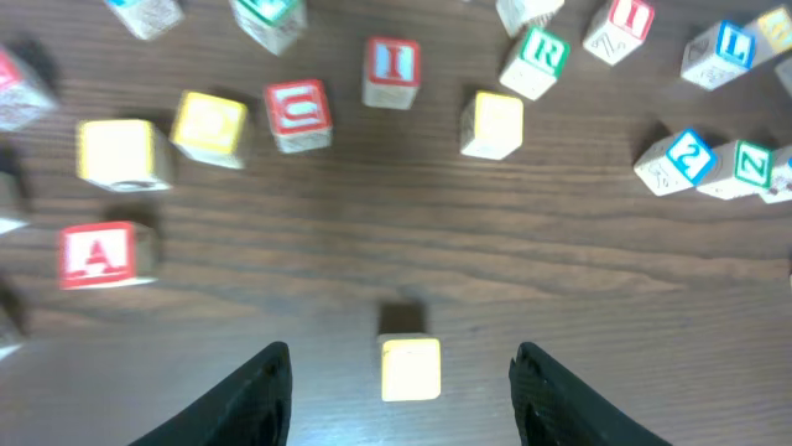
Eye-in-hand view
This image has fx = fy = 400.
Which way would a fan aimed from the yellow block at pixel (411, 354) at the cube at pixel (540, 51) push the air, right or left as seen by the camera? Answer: right
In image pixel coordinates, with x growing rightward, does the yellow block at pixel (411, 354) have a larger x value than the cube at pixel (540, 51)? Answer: no
